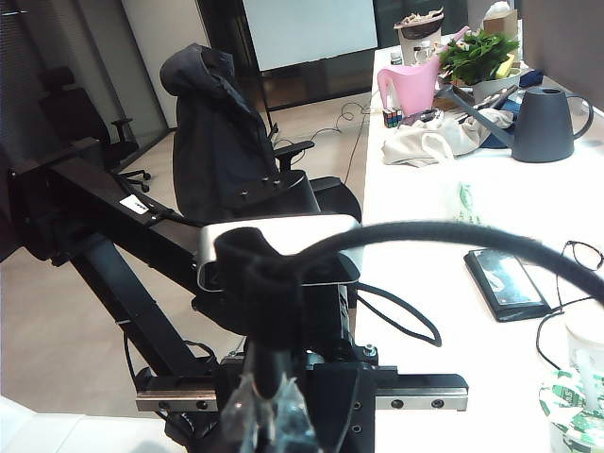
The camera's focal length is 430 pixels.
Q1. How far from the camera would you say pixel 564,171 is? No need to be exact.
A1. 104 centimeters.

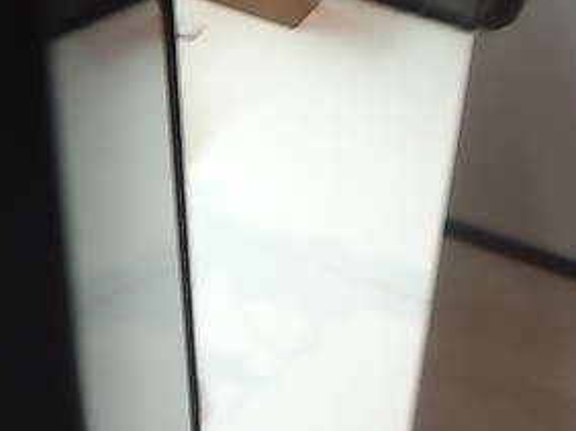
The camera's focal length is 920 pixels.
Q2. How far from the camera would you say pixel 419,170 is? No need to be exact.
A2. 96 centimeters.

